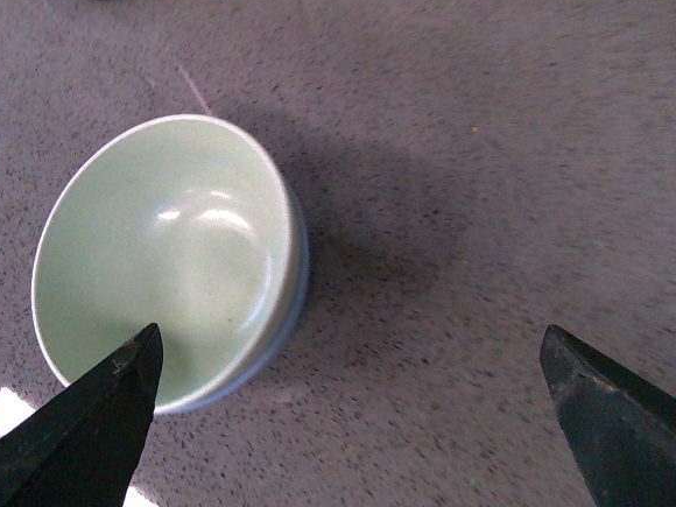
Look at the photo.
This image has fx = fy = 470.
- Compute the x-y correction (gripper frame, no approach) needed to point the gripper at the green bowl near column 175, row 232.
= left: 3.3 inches; down: 2.6 inches
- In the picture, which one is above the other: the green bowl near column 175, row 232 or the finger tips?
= the green bowl near column 175, row 232
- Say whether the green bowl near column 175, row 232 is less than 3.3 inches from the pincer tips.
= nope
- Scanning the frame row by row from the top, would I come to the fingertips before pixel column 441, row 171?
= nope
